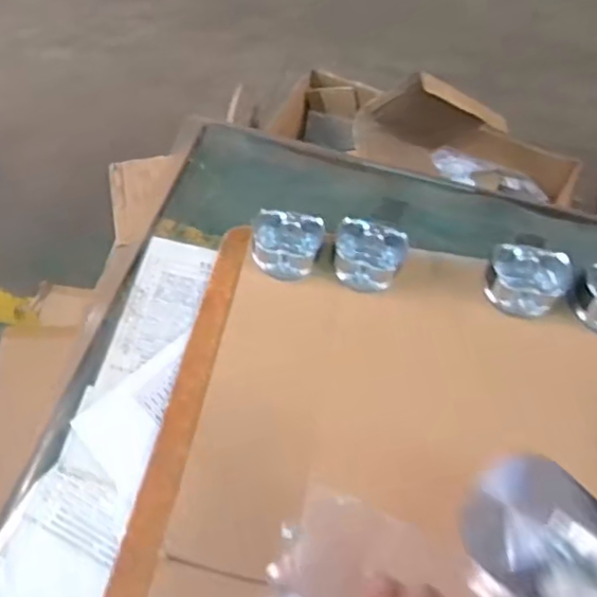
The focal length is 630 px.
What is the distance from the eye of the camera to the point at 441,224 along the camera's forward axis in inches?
32.39

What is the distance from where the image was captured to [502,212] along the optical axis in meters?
0.822

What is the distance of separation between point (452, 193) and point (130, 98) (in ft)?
4.657

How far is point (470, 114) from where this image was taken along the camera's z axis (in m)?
1.147

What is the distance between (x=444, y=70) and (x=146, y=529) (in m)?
1.971

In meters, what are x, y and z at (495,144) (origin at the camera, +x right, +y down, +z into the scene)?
(0.366, -0.294, 1.231)

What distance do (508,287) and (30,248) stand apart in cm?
144.2

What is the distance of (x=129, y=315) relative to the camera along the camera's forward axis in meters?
0.712

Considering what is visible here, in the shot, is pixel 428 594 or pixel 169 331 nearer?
pixel 428 594

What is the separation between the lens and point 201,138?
0.844m

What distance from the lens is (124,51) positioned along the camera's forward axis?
6.471ft

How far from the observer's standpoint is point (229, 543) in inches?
22.96

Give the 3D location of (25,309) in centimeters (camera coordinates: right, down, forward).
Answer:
(-69.5, 2.8, 153.5)

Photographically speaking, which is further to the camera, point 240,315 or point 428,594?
point 240,315

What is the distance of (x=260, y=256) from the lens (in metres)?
0.740

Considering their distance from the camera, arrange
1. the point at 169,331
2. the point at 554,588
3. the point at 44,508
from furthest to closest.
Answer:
the point at 169,331 > the point at 44,508 > the point at 554,588

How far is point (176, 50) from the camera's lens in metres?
1.978

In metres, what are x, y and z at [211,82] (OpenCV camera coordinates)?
(-0.289, -0.707, 1.999)

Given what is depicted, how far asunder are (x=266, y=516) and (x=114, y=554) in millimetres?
146

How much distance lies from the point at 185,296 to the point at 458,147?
2.496ft

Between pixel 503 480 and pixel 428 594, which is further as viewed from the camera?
pixel 428 594

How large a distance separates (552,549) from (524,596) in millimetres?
39

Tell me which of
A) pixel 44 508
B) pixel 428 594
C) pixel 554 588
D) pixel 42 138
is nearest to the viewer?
pixel 554 588
